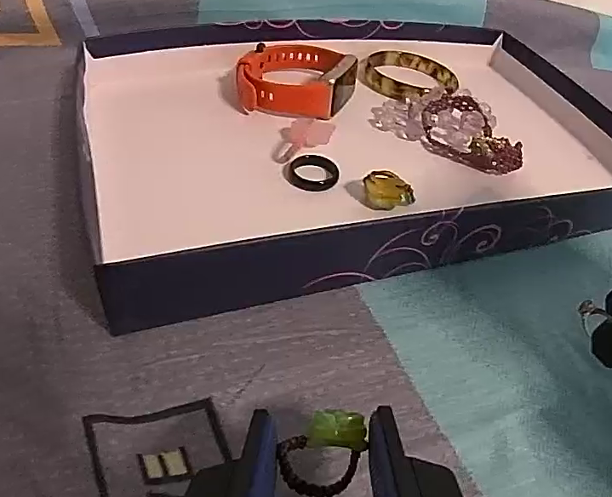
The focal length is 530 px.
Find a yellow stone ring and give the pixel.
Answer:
[385,191]

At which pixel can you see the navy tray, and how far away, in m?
(383, 262), 0.184 m

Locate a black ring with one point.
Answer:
(311, 173)

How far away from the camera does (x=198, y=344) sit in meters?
0.162

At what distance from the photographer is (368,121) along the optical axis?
273 mm

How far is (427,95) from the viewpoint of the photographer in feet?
0.921

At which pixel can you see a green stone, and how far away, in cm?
(339,431), 11.9 cm

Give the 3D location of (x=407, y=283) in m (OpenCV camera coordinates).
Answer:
(0.038, 0.013, 0.193)

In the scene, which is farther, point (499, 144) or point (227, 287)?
point (499, 144)

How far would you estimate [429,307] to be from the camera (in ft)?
0.610

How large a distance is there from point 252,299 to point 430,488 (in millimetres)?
99

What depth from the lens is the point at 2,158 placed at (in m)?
0.218

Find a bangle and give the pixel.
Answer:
[410,71]

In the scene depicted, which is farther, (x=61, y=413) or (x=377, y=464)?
(x=61, y=413)

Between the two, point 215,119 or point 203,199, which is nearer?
point 203,199

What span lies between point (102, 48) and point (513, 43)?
0.926ft

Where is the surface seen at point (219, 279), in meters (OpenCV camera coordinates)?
(-0.027, 0.009, 0.159)

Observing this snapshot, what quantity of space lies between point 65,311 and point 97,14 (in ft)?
0.809

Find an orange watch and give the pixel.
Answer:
(293, 80)

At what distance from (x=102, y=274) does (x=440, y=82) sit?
0.266 m

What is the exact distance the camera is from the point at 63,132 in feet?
0.780

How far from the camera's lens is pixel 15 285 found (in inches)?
6.58

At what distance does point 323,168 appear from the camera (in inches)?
9.26
